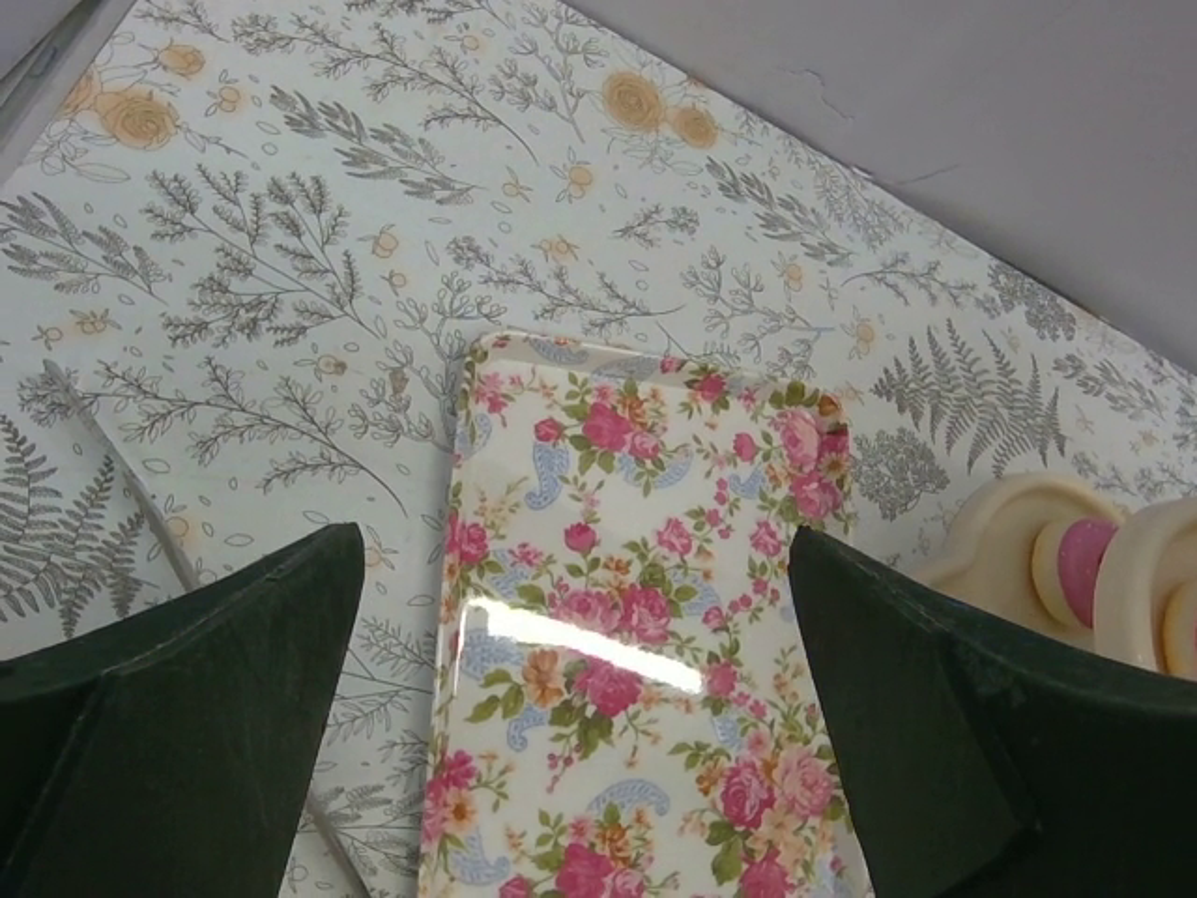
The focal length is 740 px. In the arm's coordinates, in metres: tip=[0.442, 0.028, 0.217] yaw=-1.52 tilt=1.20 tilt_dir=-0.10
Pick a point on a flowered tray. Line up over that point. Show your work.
Flowered tray: pixel (629, 738)
Going straight down, the gripper lands at: (428, 615)
Error right in the image ≈ 0.094 m
Error up in the image ≈ -0.053 m
Image right, in the arm's axes = (cos(yaw), sin(yaw)) = (cos(-1.52), sin(-1.52)) = (0.051, -0.999)
Image up, in the arm's axes = (-sin(yaw), cos(yaw)) = (0.999, 0.051)
Move = error right · image right + error up · image up = 0.094 · (0.051, -0.999) + (-0.053) · (0.999, 0.051) = (-0.048, -0.097) m
Goal = tip + move = (0.442, 0.028) + (-0.048, -0.097) = (0.394, -0.069) m
Distance to move = √((-0.048)² + (-0.097)²) = 0.108 m
Already lined up (within 0.02 m)? 0.108 ≥ 0.02, so no
